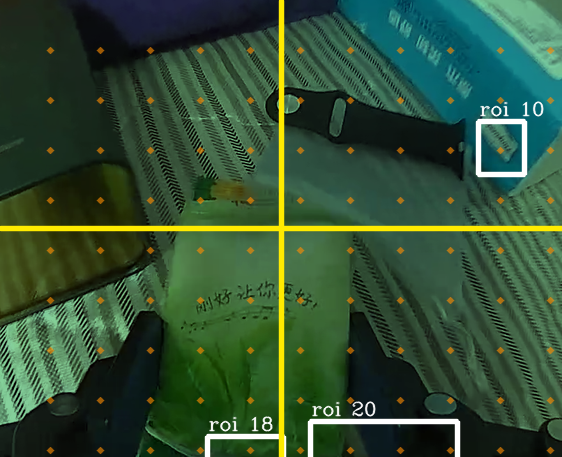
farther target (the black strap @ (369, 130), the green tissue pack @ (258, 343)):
The black strap
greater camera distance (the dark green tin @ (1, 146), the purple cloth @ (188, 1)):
The purple cloth
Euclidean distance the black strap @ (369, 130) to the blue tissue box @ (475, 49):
0.061m
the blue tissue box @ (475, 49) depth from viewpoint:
0.162m
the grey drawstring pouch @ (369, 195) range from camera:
0.175m
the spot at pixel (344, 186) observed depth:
0.174m
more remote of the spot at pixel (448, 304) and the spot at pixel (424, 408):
The spot at pixel (448, 304)
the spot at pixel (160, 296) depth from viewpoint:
0.142m
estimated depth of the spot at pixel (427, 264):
0.163m
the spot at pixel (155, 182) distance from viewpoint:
0.166m
